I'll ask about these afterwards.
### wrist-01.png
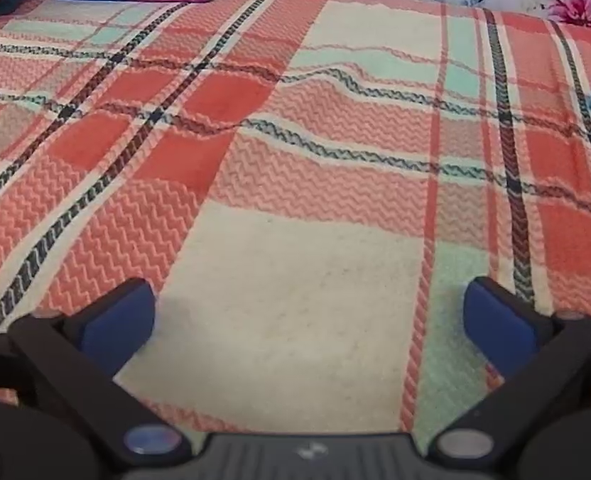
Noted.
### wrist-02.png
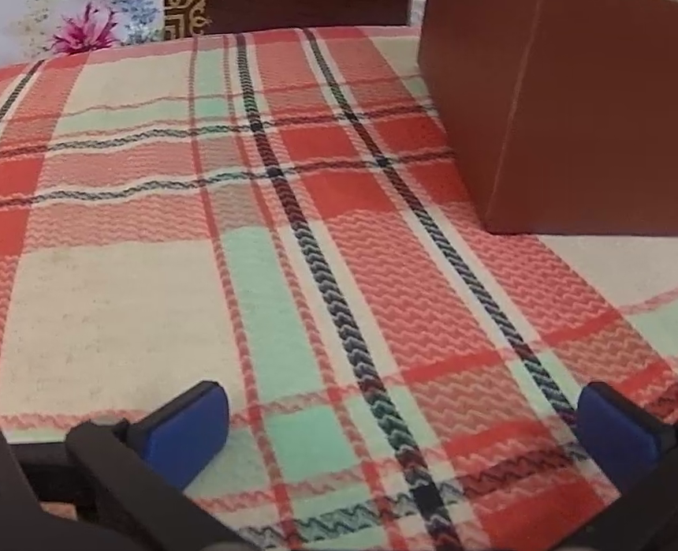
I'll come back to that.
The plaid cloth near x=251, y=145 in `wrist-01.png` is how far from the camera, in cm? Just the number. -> 20.9
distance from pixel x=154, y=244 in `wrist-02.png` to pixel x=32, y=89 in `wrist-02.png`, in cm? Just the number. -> 20.6
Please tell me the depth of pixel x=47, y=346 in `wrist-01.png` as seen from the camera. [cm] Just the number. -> 8.4
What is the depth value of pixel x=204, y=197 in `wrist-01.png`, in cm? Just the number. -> 18.8
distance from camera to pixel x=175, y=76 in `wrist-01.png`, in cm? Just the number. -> 25.0
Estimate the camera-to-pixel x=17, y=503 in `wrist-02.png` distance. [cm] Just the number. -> 6.8
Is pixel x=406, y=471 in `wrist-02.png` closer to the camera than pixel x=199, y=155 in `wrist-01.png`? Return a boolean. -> true
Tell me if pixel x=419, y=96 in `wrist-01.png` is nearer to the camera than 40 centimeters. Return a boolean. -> true
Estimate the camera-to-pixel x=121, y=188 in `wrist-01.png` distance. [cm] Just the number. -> 18.9
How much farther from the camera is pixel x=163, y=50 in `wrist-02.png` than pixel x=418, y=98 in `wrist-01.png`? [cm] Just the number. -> 15.2
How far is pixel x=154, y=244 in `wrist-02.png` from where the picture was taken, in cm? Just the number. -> 21.9
